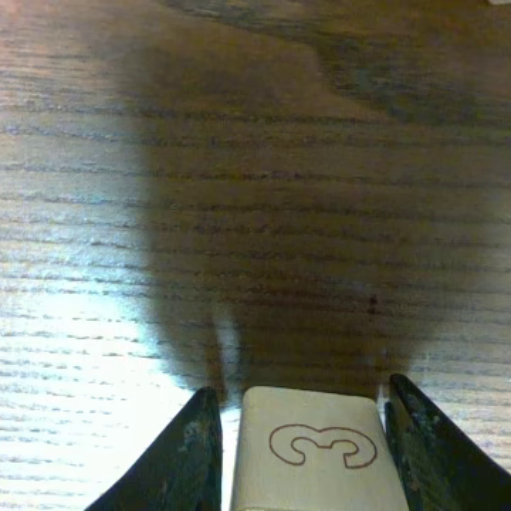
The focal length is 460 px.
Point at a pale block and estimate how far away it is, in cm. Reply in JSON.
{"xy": [315, 466], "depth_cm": 8.0}
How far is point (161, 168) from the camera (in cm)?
8.3
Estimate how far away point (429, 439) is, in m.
0.07
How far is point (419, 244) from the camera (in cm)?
8.9
